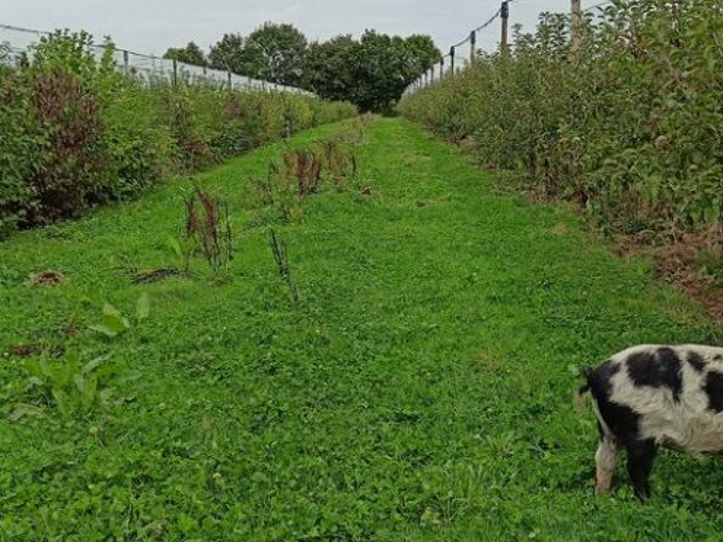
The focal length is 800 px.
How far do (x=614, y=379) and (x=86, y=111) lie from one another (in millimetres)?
9467

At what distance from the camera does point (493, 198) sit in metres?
11.4

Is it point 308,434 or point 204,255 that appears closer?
point 308,434

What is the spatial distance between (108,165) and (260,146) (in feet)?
38.9

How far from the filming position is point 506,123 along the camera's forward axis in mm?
12701

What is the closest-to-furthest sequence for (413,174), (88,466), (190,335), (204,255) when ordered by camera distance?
(88,466)
(190,335)
(204,255)
(413,174)

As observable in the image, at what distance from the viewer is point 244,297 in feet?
21.9

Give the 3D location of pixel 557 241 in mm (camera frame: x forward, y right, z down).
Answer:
(8233, 2060, -313)

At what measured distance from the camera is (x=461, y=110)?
65.5 feet

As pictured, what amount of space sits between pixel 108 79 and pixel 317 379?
8.86 meters

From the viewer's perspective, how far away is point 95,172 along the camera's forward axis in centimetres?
1154

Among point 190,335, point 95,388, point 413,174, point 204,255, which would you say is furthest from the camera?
point 413,174

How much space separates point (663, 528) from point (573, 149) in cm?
667

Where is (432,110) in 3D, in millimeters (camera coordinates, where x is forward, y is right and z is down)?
(27203, 2444, -5569)

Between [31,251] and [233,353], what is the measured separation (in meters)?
4.62

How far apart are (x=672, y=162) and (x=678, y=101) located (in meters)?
0.35

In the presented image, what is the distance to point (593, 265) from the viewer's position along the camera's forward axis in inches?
280

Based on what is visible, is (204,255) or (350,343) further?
(204,255)

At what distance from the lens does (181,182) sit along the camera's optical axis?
1454 cm

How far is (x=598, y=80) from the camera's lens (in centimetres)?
771

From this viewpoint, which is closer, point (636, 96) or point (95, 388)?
point (95, 388)

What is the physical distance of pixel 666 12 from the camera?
5.26 metres

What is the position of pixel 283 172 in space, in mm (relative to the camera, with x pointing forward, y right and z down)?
(14842, -1430, -1827)
